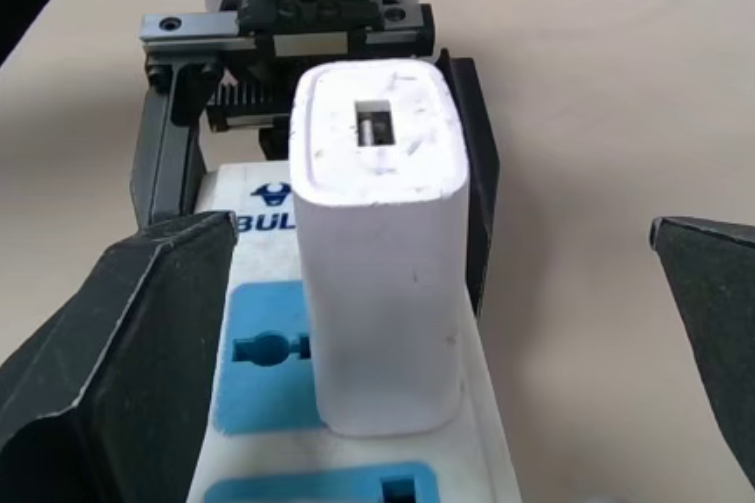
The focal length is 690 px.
true length of the charger at pixel (378, 245): 2.4 inches
the charger at pixel (378, 245) camera distance: 3.8 inches
grip width for the charger at pixel (378, 245): 0.9 inches
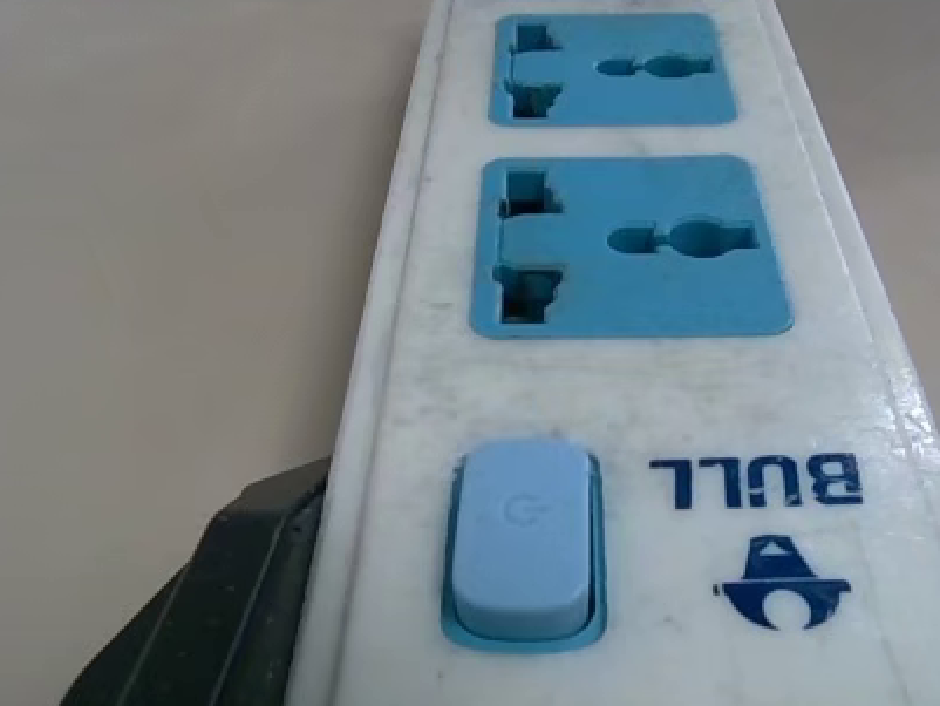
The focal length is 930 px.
the pale blue switch at pixel (526, 542) camera distance: 2.9 inches
grip width for the pale blue switch at pixel (526, 542): 0.4 inches
